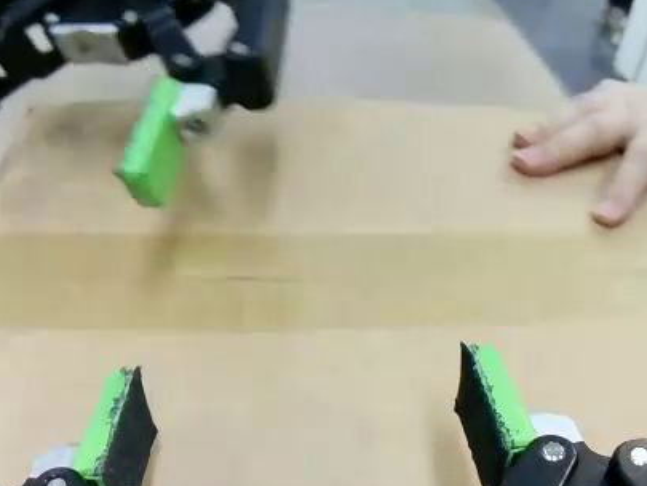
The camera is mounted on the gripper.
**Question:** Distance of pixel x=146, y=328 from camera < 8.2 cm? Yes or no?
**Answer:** No.

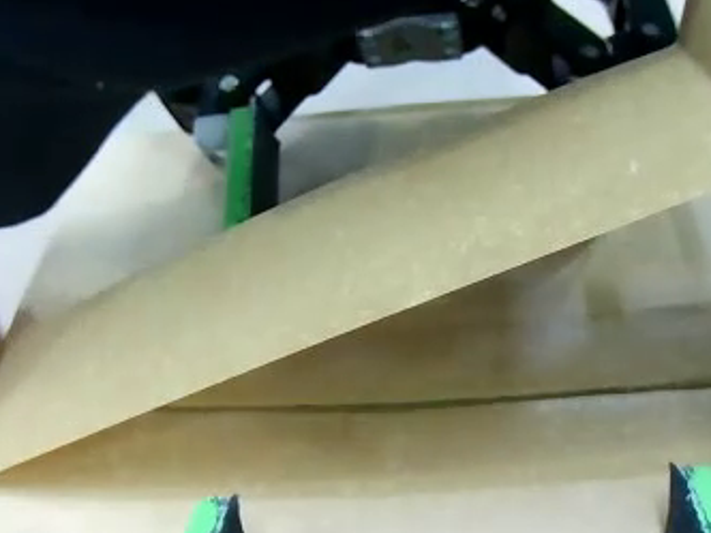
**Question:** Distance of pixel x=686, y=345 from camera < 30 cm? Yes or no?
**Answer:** Yes.

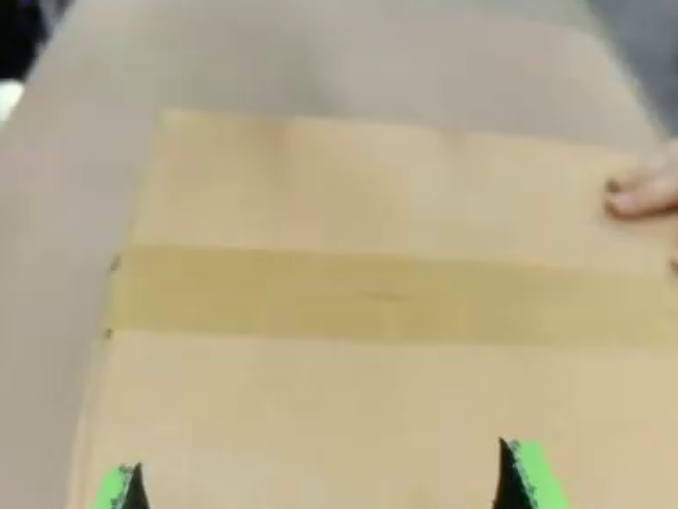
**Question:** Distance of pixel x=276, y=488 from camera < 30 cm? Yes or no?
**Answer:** Yes.

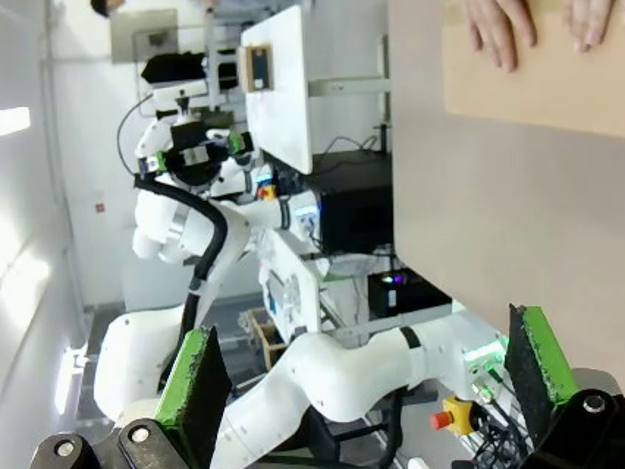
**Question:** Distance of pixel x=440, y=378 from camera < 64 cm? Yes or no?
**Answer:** No.

